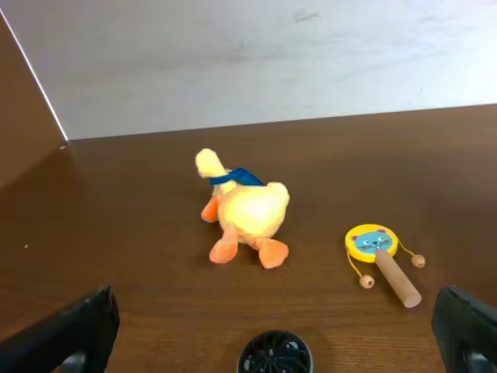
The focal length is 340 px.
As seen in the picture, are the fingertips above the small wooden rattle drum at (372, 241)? No.
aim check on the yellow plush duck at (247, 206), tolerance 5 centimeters no
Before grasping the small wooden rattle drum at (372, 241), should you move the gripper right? yes
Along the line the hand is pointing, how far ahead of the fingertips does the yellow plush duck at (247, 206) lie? That'd be 22.2 centimeters.
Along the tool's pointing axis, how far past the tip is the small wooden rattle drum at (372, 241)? Something like 19.9 centimeters.
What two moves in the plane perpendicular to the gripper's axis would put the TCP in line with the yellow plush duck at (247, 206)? You'd move 3.0 centimeters left and 9.3 centimeters down.
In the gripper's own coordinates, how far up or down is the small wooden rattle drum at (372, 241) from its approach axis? Go 11.9 centimeters down.
